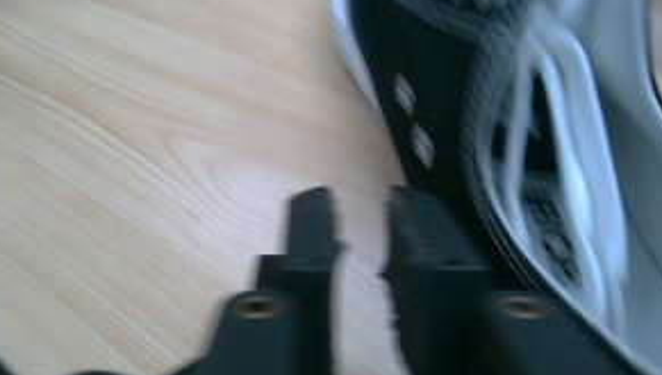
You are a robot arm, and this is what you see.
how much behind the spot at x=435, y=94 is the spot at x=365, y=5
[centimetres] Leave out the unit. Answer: 2.3
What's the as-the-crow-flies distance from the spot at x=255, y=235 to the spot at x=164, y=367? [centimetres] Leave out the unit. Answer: 5.3
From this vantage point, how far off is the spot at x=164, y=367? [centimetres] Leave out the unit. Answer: 15.3
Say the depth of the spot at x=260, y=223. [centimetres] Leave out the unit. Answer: 18.1
